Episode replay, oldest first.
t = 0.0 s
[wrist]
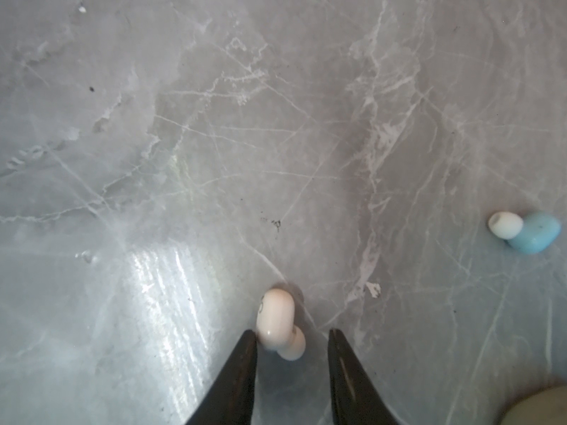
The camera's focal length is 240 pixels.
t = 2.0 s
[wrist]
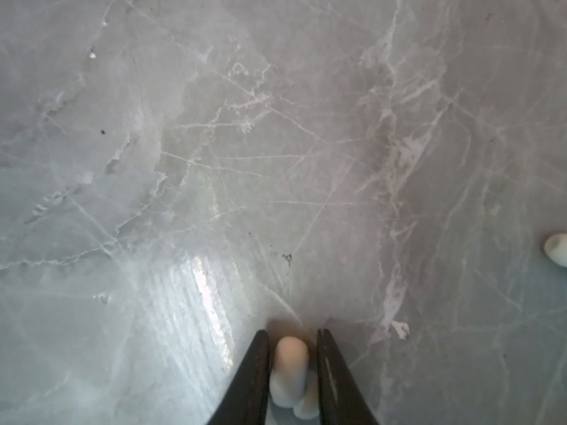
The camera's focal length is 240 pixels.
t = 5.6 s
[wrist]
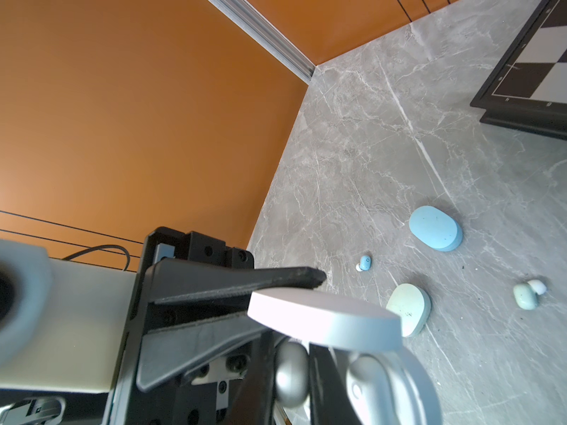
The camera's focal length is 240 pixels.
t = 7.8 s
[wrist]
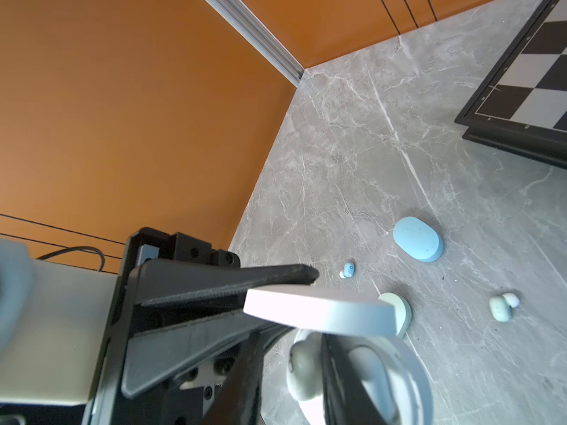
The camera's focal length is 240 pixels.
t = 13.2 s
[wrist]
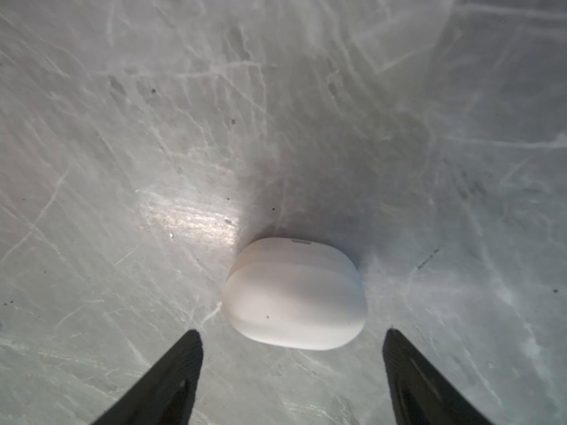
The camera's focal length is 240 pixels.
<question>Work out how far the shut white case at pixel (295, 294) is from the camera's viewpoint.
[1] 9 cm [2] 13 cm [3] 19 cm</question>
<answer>[1] 9 cm</answer>
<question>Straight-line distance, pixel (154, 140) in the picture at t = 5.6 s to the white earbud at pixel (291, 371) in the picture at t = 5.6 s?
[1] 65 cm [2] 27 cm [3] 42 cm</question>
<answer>[1] 65 cm</answer>
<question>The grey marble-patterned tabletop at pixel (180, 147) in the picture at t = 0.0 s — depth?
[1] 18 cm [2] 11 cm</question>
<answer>[2] 11 cm</answer>
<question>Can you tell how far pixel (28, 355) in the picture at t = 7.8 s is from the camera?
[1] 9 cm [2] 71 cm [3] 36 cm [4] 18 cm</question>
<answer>[1] 9 cm</answer>
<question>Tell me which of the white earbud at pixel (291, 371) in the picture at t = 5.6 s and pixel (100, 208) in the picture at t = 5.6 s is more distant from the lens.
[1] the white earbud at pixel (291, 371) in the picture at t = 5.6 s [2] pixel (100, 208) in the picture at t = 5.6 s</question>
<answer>[2] pixel (100, 208) in the picture at t = 5.6 s</answer>
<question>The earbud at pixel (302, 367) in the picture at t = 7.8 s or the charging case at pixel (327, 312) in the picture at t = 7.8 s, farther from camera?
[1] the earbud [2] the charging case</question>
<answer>[1] the earbud</answer>
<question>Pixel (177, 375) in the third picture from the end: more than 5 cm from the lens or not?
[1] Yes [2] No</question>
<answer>[1] Yes</answer>
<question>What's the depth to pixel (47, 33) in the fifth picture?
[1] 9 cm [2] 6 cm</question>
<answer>[1] 9 cm</answer>
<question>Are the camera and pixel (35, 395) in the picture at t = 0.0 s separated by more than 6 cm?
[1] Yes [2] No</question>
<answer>[1] Yes</answer>
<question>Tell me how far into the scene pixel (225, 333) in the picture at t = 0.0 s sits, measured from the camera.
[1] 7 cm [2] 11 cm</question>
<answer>[2] 11 cm</answer>
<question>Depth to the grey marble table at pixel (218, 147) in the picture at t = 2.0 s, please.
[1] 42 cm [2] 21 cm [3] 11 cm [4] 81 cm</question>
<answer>[3] 11 cm</answer>
